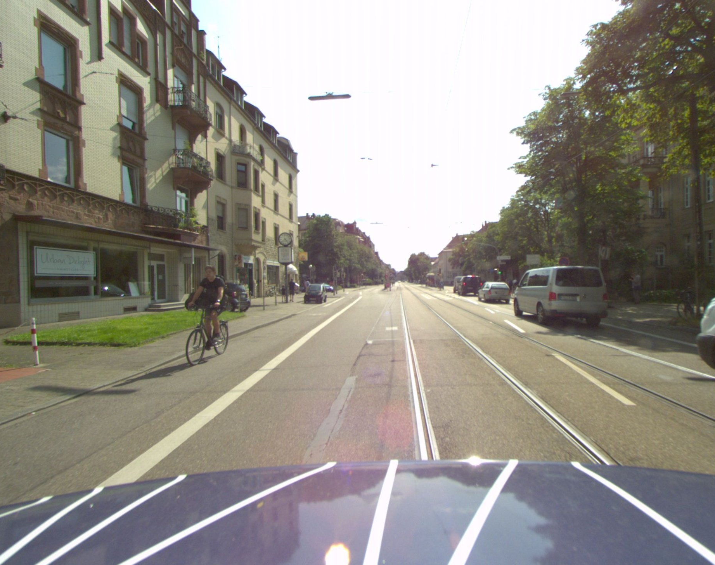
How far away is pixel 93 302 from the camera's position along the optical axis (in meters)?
15.5

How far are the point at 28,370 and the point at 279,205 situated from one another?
32.0m

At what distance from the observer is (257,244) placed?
1148 inches

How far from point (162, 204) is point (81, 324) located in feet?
25.9

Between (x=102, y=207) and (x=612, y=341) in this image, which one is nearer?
(x=612, y=341)

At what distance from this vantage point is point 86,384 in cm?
677

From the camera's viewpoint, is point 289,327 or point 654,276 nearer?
point 289,327

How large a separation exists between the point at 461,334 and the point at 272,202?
29389mm

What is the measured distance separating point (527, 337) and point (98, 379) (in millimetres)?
9837

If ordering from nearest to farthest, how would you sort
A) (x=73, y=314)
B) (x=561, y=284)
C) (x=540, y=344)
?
1. (x=540, y=344)
2. (x=561, y=284)
3. (x=73, y=314)

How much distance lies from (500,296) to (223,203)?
20236mm

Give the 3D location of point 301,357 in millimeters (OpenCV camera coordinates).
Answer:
(-1207, 1708, 8246)

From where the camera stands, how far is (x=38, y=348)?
9387 mm

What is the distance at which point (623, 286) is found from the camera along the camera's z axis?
1926 cm

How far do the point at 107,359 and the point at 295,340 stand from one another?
436 cm

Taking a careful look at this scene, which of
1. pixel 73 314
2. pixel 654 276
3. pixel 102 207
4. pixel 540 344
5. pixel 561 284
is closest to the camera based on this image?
pixel 540 344

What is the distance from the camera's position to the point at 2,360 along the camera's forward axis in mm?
8425

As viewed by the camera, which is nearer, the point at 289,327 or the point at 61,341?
the point at 61,341

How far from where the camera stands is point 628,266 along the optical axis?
61.8ft

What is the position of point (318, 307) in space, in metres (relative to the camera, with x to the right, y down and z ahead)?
(-2.54, 1.76, 25.66)

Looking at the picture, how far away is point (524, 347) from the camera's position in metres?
8.09

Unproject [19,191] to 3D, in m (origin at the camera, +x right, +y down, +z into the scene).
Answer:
(-10.88, -2.97, 12.86)

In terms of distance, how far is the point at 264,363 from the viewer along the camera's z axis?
25.6 feet
